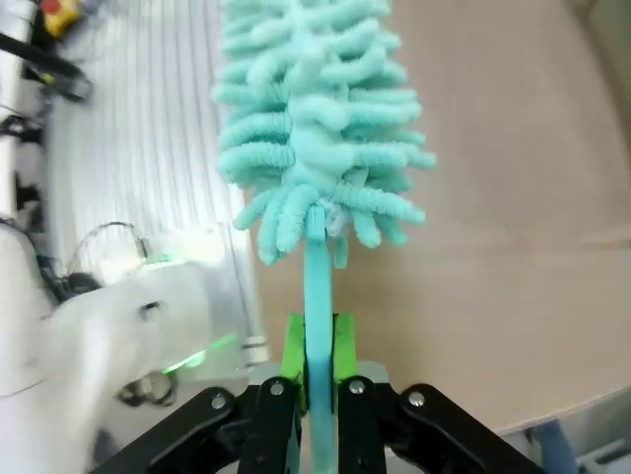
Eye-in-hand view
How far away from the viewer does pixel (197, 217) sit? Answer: Roughly 20.5 inches
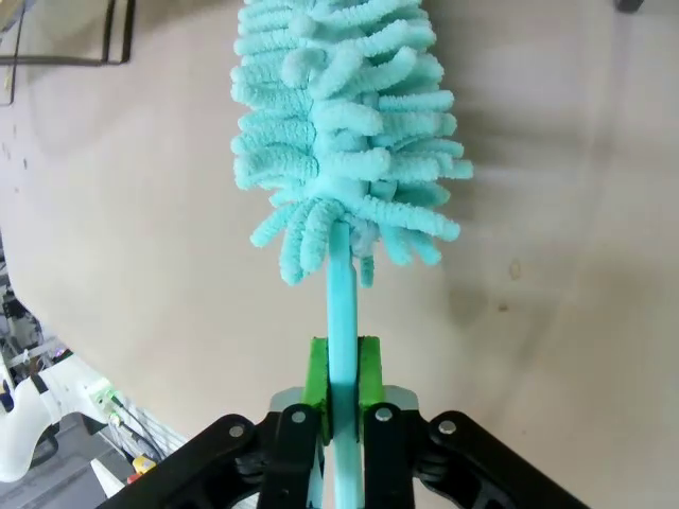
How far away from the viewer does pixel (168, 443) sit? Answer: Roughly 28.7 inches
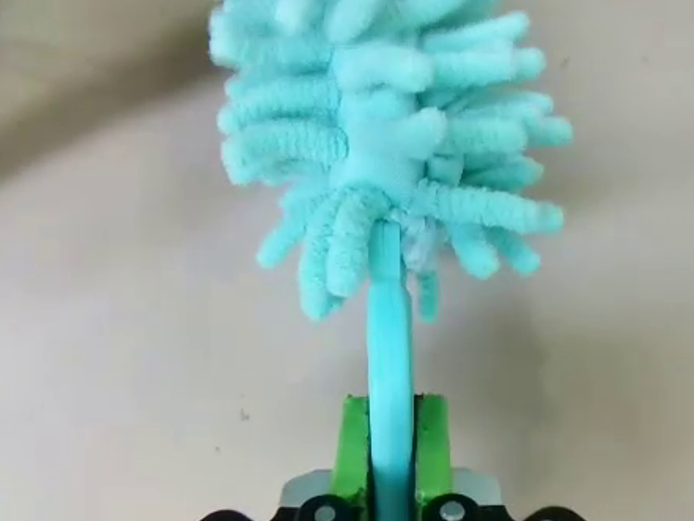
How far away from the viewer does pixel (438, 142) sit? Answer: Roughly 4.2 inches
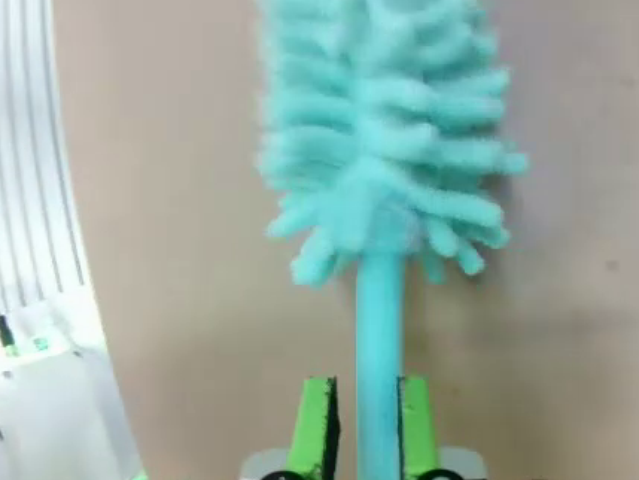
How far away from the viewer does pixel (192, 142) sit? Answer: Roughly 10.8 inches
